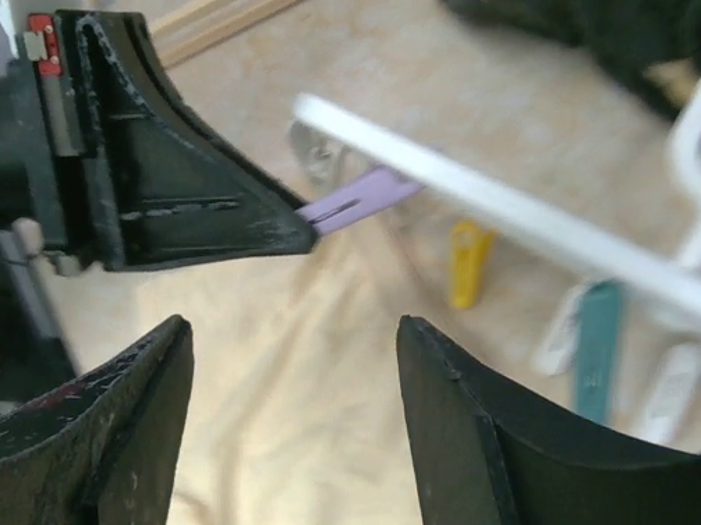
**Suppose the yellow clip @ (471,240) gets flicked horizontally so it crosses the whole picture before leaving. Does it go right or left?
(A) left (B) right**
A

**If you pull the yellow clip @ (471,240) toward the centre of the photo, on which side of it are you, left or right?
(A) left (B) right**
A

